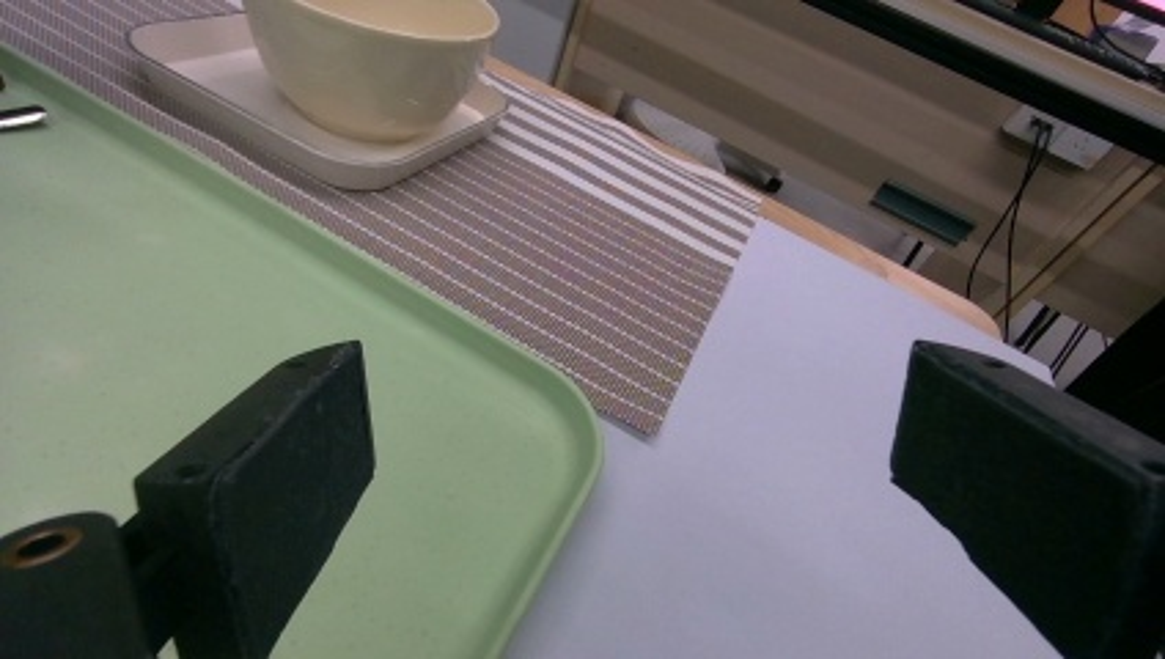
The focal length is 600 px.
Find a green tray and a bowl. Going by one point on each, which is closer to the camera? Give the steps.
Green tray: at (177, 284), depth ≈ 19.9 cm
Bowl: at (375, 61), depth ≈ 25.6 cm
Depths: 19.9 < 25.6
Answer: green tray
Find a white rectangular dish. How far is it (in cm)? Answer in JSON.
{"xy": [199, 59], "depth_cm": 31.3}
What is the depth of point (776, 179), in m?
2.071
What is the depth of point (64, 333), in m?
0.172
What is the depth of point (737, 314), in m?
0.302
